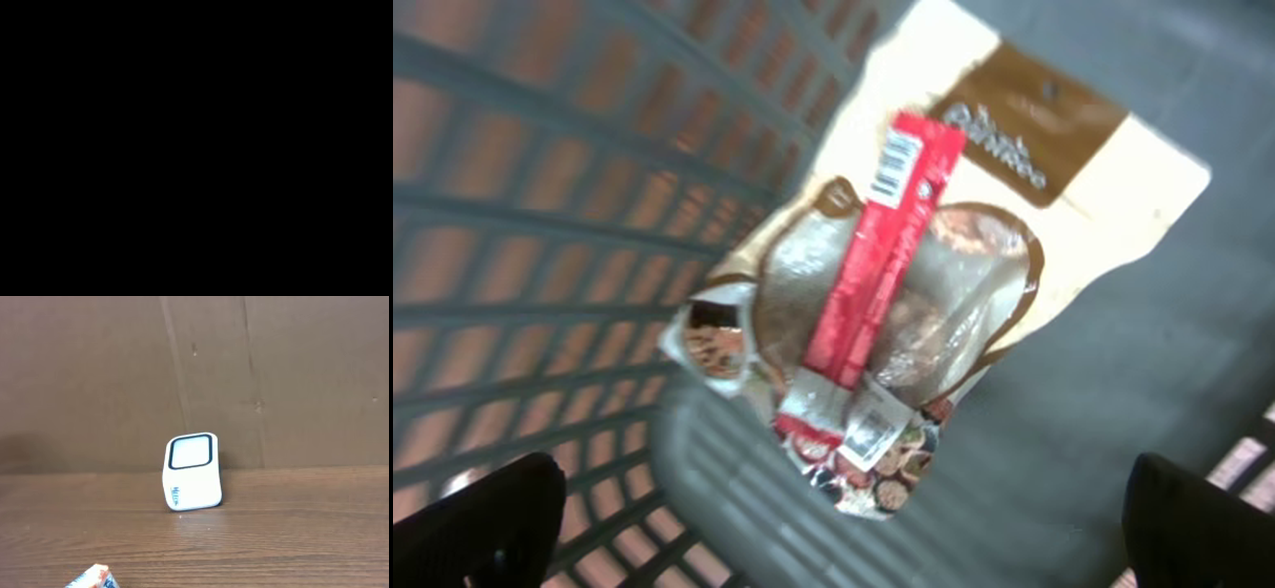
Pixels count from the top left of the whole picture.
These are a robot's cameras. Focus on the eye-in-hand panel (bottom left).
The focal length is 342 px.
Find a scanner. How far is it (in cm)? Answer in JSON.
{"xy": [191, 470], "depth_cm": 52.7}
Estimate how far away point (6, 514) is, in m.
0.638
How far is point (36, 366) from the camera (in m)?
0.720
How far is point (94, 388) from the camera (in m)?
0.697
